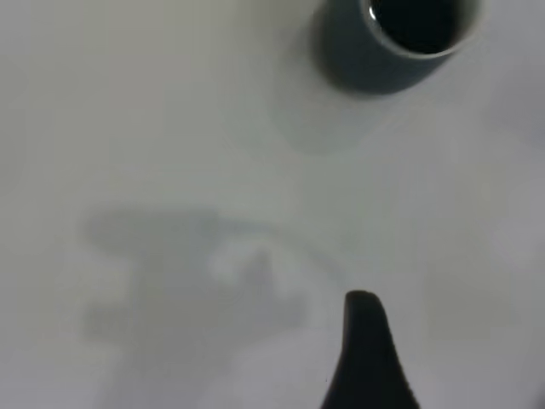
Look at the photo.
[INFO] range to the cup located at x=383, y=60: 13.2 inches
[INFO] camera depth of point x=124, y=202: 15.1 inches
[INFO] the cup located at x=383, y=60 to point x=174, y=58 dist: 6.0 inches
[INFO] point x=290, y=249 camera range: 15.9 inches
